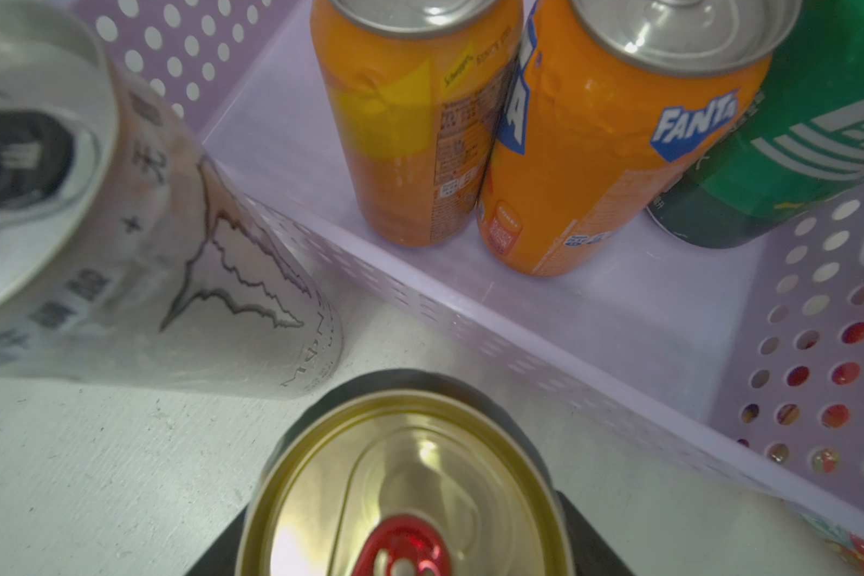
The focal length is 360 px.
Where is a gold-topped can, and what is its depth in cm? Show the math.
Location: (405, 505)
Opposite edges: (258, 489), (552, 489)
Apparent span = 552 - 258 = 294 px
True span ≈ 5.4 cm
Distance = focal length × true span / apparent span = 360 × 5.4 / 294 = 6.6 cm
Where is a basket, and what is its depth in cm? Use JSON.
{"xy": [647, 338], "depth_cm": 18.3}
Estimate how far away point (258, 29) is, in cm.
23.9
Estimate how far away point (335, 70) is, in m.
0.108
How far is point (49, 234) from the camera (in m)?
0.052
